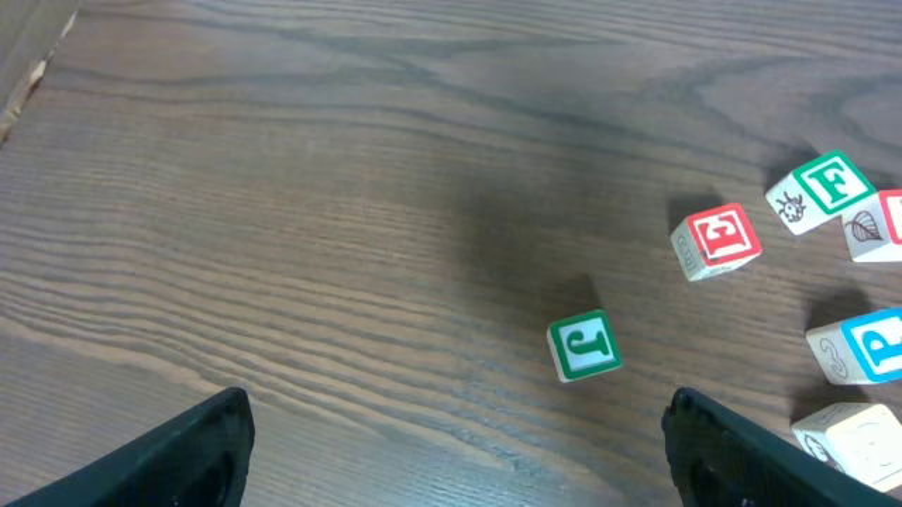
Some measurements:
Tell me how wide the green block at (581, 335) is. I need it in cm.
3.2
